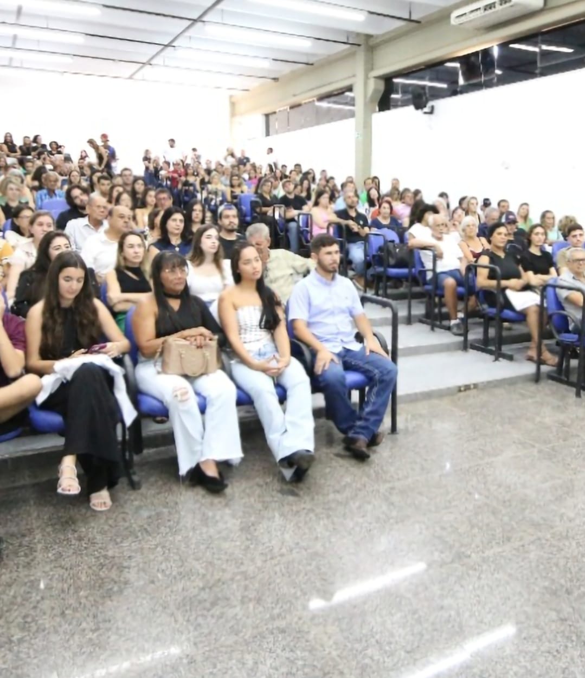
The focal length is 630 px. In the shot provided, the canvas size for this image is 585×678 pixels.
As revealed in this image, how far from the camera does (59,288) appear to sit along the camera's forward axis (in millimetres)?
2836

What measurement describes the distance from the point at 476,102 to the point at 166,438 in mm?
8877

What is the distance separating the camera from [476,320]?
6.10 metres

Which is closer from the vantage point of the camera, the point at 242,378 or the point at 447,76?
the point at 242,378

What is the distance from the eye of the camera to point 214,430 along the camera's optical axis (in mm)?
2869

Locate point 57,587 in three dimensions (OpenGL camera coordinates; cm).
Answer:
(-79, -84, -211)

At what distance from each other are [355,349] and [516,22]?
7.76 m

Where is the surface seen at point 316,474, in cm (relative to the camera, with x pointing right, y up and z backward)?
(12, -66, -305)

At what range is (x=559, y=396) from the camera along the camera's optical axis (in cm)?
429

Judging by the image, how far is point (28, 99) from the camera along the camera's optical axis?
637 inches

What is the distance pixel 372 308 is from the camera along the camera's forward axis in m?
6.08

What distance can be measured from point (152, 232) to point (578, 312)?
3380 mm

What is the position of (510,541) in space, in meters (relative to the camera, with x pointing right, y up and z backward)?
(0.85, -0.79, -2.43)

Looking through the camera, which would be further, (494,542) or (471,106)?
(471,106)

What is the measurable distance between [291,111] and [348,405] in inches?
558

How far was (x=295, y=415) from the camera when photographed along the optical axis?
2.97 m

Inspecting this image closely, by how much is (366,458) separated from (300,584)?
3.80ft

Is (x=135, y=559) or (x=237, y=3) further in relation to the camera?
(x=237, y=3)

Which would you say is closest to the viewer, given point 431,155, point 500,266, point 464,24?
point 500,266

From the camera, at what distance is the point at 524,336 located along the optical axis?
5.64 metres

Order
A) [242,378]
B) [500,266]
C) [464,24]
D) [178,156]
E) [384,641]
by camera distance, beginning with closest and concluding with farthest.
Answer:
[384,641], [242,378], [500,266], [464,24], [178,156]

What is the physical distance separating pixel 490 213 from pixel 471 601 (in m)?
6.97

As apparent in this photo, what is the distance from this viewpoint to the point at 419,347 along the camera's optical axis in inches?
201
